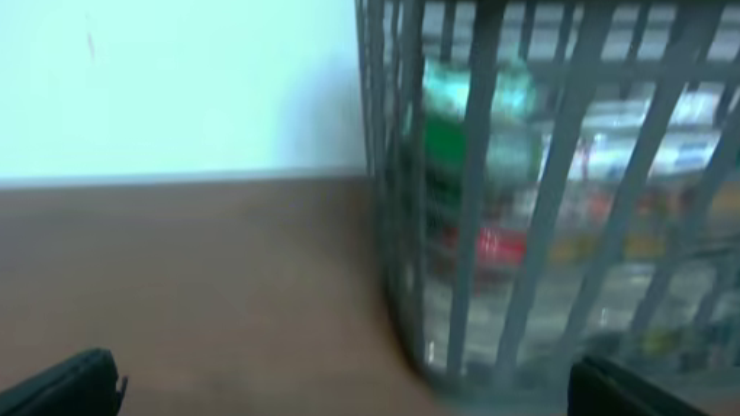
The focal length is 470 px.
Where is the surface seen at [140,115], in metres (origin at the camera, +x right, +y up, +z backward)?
(-0.288, 0.116, -0.574)

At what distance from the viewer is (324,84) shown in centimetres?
59.3

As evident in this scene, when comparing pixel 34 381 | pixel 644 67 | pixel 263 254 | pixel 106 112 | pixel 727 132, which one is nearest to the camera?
pixel 34 381

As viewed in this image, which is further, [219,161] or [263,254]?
[219,161]

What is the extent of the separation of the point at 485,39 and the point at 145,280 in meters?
0.365

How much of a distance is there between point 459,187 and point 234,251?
31.1 centimetres

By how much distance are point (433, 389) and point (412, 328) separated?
0.149 feet

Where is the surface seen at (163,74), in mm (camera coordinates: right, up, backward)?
(-251, 162, -557)

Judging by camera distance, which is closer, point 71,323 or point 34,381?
point 34,381

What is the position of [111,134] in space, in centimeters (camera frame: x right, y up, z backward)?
(-32.8, 9.4, -57.8)

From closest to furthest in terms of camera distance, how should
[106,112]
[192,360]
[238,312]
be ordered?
[192,360]
[238,312]
[106,112]

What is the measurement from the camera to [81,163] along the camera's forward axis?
1.929 feet

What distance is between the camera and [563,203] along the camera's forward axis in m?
0.205

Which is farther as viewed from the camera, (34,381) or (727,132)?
(727,132)

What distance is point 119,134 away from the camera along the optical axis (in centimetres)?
58.0

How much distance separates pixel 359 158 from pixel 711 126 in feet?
1.568

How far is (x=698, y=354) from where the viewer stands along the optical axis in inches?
11.83

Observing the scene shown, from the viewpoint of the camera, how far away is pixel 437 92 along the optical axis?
0.631ft

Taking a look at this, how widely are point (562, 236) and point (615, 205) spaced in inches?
1.03

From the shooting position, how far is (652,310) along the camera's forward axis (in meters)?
0.264

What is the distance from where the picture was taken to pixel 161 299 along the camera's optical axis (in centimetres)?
39.1

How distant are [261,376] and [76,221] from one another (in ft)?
1.051

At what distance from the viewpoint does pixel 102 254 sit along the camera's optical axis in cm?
44.6
